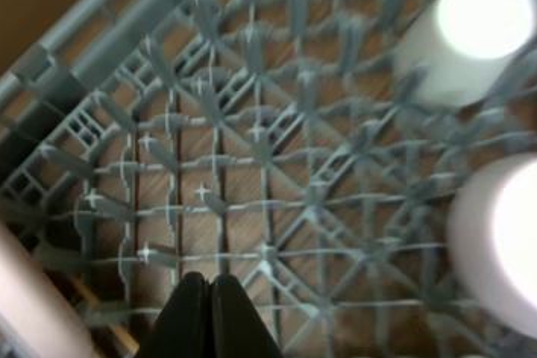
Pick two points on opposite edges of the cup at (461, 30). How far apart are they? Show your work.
Real span ≈ 6.1 cm
Endpoints: (430, 4), (505, 68)
Span in pixels = √((505 − 430)² + (68 − 4)²) = 99 px
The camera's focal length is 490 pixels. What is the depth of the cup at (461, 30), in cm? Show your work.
Distance = focal length × real span / span in pixels = 490 × 6.1 / 99 = 30.2 cm
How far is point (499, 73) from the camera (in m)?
0.324
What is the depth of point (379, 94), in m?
0.397
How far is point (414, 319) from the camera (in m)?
0.343
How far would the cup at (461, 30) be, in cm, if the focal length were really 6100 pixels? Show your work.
Distance = focal length × real span / span in pixels = 6100 × 6.1 / 99 = 375.9 cm
